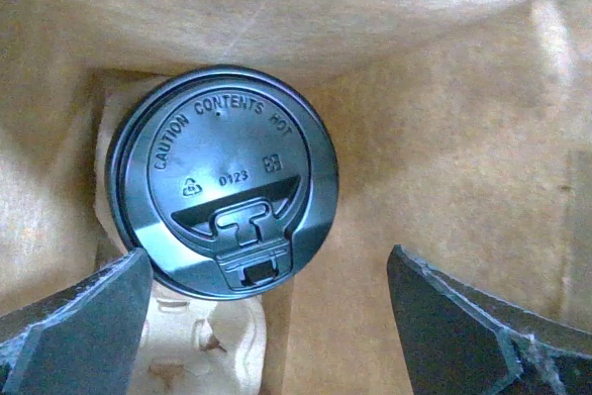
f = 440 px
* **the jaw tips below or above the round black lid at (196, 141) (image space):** below
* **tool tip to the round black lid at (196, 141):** 4.6 cm
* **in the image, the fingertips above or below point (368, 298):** above
